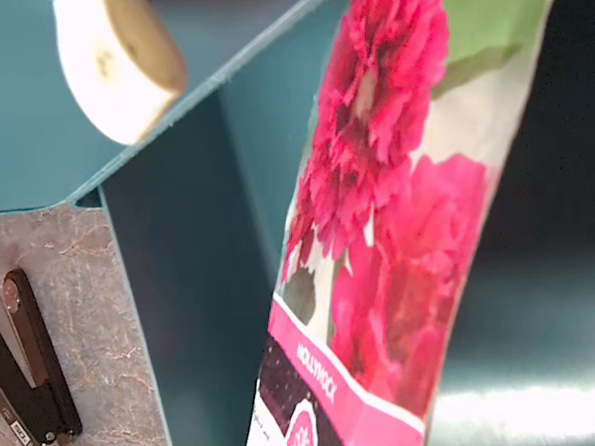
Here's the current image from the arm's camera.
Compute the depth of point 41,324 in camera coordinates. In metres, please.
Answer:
0.540 metres
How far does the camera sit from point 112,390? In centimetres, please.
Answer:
47.1 centimetres
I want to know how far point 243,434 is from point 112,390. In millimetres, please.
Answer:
300 millimetres
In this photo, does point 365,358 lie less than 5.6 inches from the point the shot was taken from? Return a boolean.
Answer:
true
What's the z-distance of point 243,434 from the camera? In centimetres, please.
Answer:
20.2 centimetres
